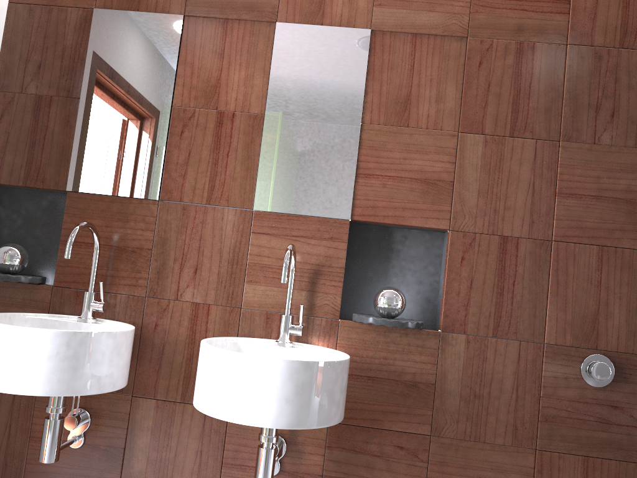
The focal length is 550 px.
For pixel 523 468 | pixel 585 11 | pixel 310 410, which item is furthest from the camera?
pixel 585 11

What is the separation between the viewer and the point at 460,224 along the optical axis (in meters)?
1.74

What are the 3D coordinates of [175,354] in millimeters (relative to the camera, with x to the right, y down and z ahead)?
(-459, 369, 1765)

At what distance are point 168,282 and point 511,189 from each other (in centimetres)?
114

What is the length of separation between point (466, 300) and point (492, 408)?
334 millimetres

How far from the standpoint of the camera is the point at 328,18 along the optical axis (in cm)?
183

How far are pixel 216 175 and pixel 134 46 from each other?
531 mm

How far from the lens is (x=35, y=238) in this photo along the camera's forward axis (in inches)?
76.9

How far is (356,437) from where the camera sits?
5.59 feet

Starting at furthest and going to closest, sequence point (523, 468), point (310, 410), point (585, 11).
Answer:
1. point (585, 11)
2. point (523, 468)
3. point (310, 410)

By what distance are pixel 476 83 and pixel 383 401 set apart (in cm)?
105

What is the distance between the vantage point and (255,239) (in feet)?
5.85

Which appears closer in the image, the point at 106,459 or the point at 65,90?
the point at 106,459

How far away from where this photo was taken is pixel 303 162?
179cm

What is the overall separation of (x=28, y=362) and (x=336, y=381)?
773 mm

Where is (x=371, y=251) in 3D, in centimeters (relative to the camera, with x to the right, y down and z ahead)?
(18, 4, 187)

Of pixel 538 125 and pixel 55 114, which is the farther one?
pixel 55 114

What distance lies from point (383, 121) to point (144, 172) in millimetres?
805

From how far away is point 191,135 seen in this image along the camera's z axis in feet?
6.00

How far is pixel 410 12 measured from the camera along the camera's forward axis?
182 cm

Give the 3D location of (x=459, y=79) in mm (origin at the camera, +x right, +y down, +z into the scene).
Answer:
(457, -517, 1788)

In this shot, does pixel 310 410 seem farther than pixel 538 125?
No

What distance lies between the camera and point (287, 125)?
1.81m
